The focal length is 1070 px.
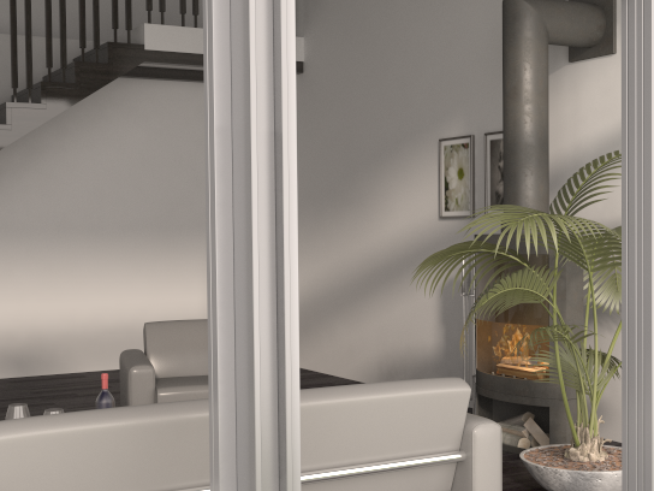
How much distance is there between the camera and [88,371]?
31.8ft

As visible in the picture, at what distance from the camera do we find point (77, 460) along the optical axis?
10.9 ft

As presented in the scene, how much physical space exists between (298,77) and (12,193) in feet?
8.99

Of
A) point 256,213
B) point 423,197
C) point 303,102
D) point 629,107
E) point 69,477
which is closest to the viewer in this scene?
point 256,213

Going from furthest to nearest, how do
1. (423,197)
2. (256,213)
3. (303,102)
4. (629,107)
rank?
(303,102) > (423,197) > (629,107) > (256,213)

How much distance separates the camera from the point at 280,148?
3059mm

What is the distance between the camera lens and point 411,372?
8.20 metres

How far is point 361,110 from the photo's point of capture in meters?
8.78

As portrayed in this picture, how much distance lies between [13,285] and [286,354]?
6840 mm

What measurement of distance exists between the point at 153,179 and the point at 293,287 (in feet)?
23.2

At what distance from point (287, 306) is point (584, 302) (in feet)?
12.7

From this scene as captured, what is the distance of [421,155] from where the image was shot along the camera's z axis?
8035 mm

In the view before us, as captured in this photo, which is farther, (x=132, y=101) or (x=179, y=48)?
(x=132, y=101)

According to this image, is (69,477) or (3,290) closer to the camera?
(69,477)

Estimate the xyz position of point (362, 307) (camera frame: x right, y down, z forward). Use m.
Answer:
(0.29, 0.51, 8.82)

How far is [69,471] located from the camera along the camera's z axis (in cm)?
333

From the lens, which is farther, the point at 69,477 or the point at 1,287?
the point at 1,287

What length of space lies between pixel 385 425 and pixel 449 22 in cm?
448

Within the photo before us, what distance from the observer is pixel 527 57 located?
604 cm

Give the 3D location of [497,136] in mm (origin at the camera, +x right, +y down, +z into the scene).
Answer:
(1151, -736, 7216)

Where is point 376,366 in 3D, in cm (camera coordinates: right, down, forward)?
(40, 98, 864)

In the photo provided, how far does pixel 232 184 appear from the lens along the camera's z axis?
311cm

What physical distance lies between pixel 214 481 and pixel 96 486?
0.48m
